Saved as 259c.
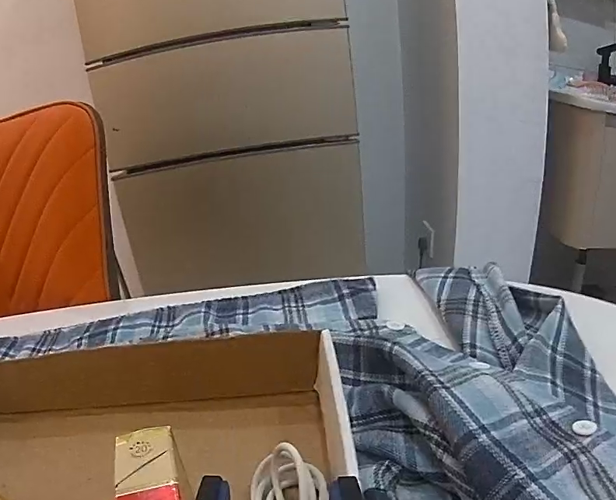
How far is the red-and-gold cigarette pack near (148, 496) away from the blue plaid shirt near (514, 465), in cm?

around 13.7 cm

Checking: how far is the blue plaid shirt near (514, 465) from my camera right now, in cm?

around 16.0 cm

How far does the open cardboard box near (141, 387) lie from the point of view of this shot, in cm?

around 24.7 cm

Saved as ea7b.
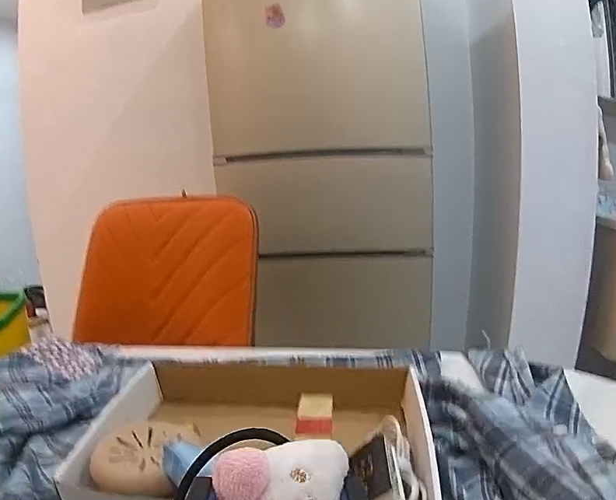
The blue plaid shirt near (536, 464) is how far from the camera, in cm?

around 26.6 cm

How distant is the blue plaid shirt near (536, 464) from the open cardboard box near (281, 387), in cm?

around 23.0 cm

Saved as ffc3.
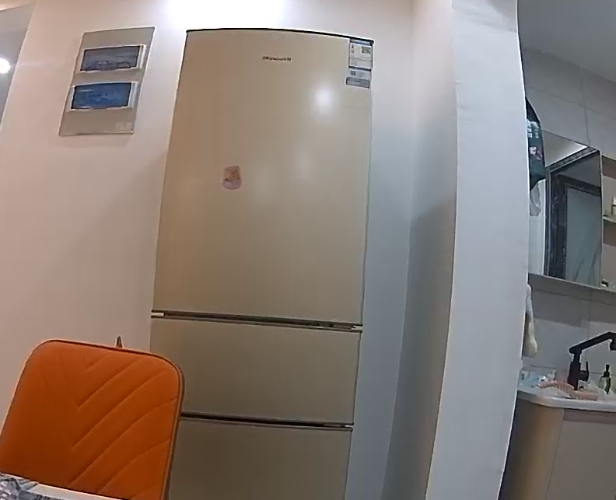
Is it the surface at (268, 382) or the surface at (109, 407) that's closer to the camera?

the surface at (109, 407)

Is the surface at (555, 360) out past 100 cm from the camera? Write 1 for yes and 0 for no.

1

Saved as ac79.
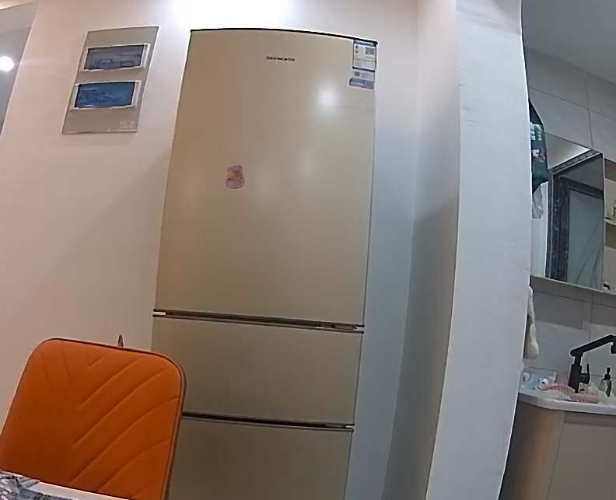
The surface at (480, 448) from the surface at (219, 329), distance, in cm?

around 79.5 cm

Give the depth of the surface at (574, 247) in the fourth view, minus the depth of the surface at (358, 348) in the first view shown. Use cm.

148.0 cm

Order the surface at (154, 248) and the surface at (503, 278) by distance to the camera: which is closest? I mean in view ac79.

the surface at (503, 278)

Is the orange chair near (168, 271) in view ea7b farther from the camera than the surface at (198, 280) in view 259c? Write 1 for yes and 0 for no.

0

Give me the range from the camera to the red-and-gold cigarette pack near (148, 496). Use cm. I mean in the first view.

around 13.4 cm

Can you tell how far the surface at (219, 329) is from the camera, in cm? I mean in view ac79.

around 113.6 cm

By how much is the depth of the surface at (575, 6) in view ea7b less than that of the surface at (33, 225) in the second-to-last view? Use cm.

59.8 cm

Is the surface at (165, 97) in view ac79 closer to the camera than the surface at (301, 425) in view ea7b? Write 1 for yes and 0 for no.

0

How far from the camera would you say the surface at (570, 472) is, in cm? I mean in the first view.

around 16.1 cm

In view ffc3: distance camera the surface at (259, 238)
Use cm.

around 117.5 cm

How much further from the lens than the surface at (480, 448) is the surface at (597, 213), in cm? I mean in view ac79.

around 56.2 cm

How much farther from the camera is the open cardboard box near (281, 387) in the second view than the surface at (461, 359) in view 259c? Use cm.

17.4 cm

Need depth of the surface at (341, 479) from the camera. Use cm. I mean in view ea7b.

around 10.6 cm

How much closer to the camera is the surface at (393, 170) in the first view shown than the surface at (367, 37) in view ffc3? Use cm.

29.2 cm

